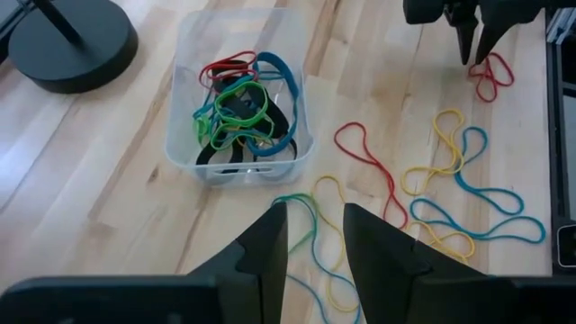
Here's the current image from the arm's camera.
Q1. Is pixel [134, 46] located more distant from the camera compared to pixel [282, 261]? Return JSON.
A1. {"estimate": true}

Q2. Is pixel [414, 130] located more distant from the camera compared to pixel [262, 227]? Return JSON.
A2. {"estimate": true}

Q3. Is pixel [290, 250] located more distant from the camera compared to pixel [498, 145]? Return JSON.
A3. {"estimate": false}

Q4. Where along the depth axis is pixel [20, 81], counting from the camera in cm? Round it. Return JSON.
A4. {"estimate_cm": 39}

Q5. Could you work out the distance between pixel [498, 145] and pixel [134, 46] in cm? Round it. Return JSON.
A5. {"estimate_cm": 50}

Q6. I need the actual distance from pixel [262, 227] to pixel [282, 261], not the on-screen one. Report lengths in cm. Round it. Return JSON.
A6. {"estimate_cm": 1}

